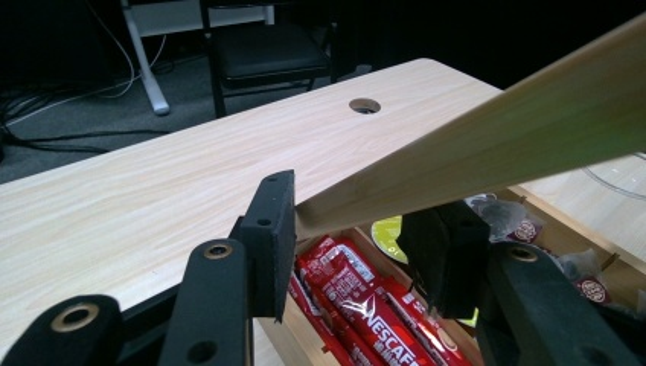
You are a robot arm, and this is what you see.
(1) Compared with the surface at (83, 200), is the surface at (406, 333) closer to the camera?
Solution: Yes
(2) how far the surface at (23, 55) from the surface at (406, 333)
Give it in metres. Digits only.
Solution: 1.984
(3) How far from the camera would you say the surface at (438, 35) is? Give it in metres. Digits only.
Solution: 1.345
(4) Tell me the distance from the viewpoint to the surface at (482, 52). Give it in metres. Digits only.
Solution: 1.176
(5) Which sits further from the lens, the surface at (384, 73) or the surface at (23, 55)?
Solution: surface at (23, 55)
